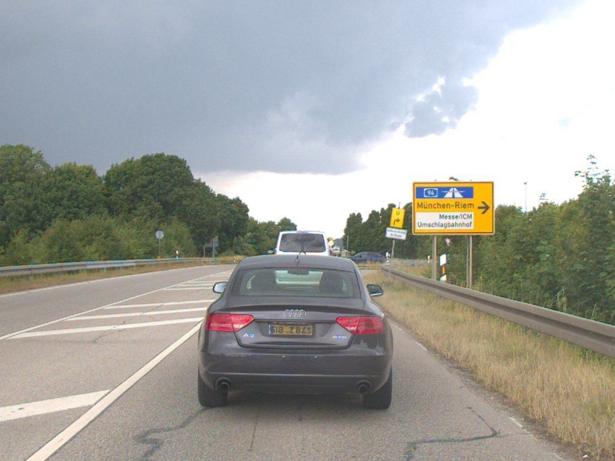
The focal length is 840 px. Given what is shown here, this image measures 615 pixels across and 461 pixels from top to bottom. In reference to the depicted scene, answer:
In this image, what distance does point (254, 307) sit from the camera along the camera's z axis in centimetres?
703

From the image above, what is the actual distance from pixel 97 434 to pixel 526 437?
3.46m

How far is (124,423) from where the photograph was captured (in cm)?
718

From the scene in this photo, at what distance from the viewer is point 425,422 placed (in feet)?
24.1

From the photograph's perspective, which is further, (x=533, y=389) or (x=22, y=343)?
(x=22, y=343)

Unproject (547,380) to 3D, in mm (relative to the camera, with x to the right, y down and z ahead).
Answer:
(2389, 1420, 8357)

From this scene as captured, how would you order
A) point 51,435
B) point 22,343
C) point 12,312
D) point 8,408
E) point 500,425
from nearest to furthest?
point 51,435 < point 500,425 < point 8,408 < point 22,343 < point 12,312

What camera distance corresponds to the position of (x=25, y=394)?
8.38 meters

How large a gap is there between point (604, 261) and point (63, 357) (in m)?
9.35

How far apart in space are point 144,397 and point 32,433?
5.58ft

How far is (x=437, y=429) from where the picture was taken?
22.8 ft

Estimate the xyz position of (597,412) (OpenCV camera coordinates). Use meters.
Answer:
(2.37, 1.42, 6.87)

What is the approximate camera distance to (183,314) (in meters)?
18.5

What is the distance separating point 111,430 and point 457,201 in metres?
18.9

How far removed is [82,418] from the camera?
7.29 m

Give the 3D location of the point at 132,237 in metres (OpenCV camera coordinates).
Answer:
(-12.59, 0.46, 60.57)

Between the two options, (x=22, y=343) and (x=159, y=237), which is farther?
(x=159, y=237)

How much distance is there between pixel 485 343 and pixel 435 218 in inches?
548

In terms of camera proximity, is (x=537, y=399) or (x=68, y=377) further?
(x=68, y=377)

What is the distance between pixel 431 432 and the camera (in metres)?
6.89

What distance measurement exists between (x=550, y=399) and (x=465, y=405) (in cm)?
85

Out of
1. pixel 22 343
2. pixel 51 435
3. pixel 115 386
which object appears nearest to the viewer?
pixel 51 435

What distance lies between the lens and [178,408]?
7844 millimetres
